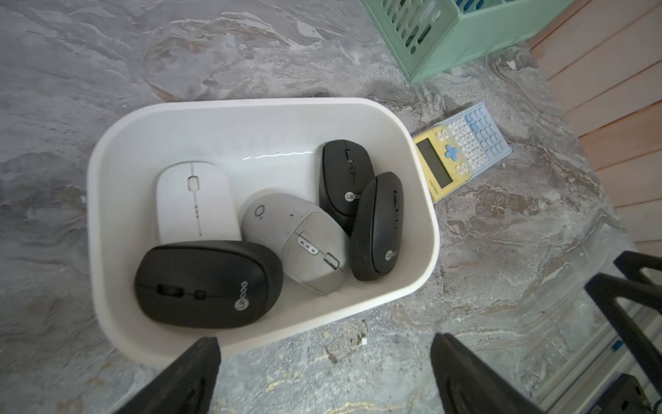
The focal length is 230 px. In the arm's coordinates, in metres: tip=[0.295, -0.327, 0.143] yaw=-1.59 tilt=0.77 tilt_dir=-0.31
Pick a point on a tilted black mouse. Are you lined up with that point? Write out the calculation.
Tilted black mouse: pixel (376, 226)
Going straight down, the gripper lands at: (299, 318)
Offset right in the picture ≈ 0.063 m
Offset up in the picture ≈ 0.063 m
Picture right, in the arm's axes = (cos(yaw), sin(yaw)) = (cos(-1.59), sin(-1.59)) = (-0.019, -1.000)
Picture up, in the arm's axes = (-sin(yaw), cos(yaw)) = (1.000, -0.019)
Move = offset right × picture right + offset up × picture up = 0.063 × (-0.019, -1.000) + 0.063 × (1.000, -0.019) = (0.062, -0.064) m
Goal = tip + move = (0.295, -0.327) + (0.062, -0.064) = (0.357, -0.391) m
Length of the move = √(0.062² + (-0.064)²) = 0.089 m
Lined up (within 0.02 m)? 0.089 ≥ 0.02, so no
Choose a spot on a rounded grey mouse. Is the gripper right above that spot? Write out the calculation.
Rounded grey mouse: pixel (297, 240)
Going straight down, the gripper lands at: (299, 318)
Offset right in the picture ≈ 0.001 m
Offset up in the picture ≈ 0.053 m
Picture right, in the arm's axes = (cos(yaw), sin(yaw)) = (cos(-1.59), sin(-1.59)) = (-0.019, -1.000)
Picture up, in the arm's axes = (-sin(yaw), cos(yaw)) = (1.000, -0.019)
Move = offset right × picture right + offset up × picture up = 0.001 × (-0.019, -1.000) + 0.053 × (1.000, -0.019) = (0.053, -0.002) m
Goal = tip + move = (0.295, -0.327) + (0.053, -0.002) = (0.348, -0.329) m
Length of the move = √(0.053² + (-0.002)²) = 0.053 m
Lined up (within 0.02 m)? 0.053 ≥ 0.02, so no
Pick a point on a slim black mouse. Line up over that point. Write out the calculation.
Slim black mouse: pixel (344, 175)
Going straight down, the gripper lands at: (299, 318)
Offset right in the picture ≈ 0.048 m
Offset up in the picture ≈ 0.117 m
Picture right, in the arm's axes = (cos(yaw), sin(yaw)) = (cos(-1.59), sin(-1.59)) = (-0.019, -1.000)
Picture up, in the arm's axes = (-sin(yaw), cos(yaw)) = (1.000, -0.019)
Move = offset right × picture right + offset up × picture up = 0.048 × (-0.019, -1.000) + 0.117 × (1.000, -0.019) = (0.116, -0.050) m
Goal = tip + move = (0.295, -0.327) + (0.116, -0.050) = (0.411, -0.377) m
Length of the move = √(0.116² + (-0.050)²) = 0.126 m
Lined up to begin with (within 0.02 m)? 0.126 ≥ 0.02, so no
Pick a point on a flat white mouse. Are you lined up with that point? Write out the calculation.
Flat white mouse: pixel (195, 200)
Going straight down, the gripper lands at: (299, 318)
Offset right in the picture ≈ -0.082 m
Offset up in the picture ≈ 0.081 m
Picture right, in the arm's axes = (cos(yaw), sin(yaw)) = (cos(-1.59), sin(-1.59)) = (-0.019, -1.000)
Picture up, in the arm's axes = (-sin(yaw), cos(yaw)) = (1.000, -0.019)
Move = offset right × picture right + offset up × picture up = -0.082 × (-0.019, -1.000) + 0.081 × (1.000, -0.019) = (0.083, 0.080) m
Goal = tip + move = (0.295, -0.327) + (0.083, 0.080) = (0.378, -0.247) m
Length of the move = √(0.083² + 0.080²) = 0.115 m
Lined up (within 0.02 m)? 0.115 ≥ 0.02, so no
